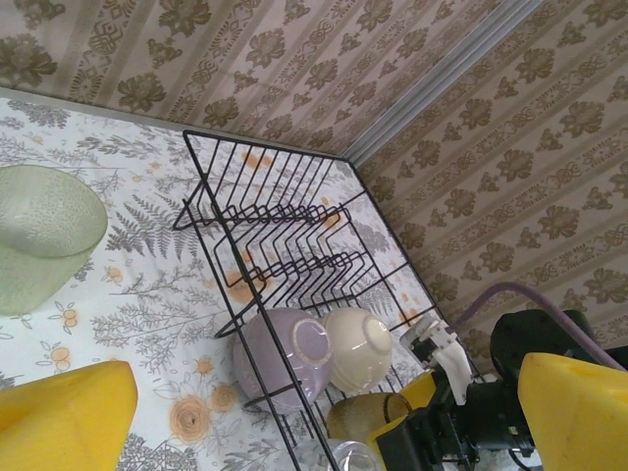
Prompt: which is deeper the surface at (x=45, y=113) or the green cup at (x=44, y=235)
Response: The surface at (x=45, y=113) sits farther back.

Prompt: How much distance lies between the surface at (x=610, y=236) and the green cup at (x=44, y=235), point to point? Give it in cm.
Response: It's about 85 cm.

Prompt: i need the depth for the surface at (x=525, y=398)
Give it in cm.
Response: About 9 cm.

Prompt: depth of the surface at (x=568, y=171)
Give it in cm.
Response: Depth: 72 cm.

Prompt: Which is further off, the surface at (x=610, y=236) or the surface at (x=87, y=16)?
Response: The surface at (x=610, y=236) is more distant.

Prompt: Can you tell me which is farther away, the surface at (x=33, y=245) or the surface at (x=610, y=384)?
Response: The surface at (x=33, y=245) is more distant.

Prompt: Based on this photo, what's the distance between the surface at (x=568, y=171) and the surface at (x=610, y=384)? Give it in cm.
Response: Looks like 79 cm.

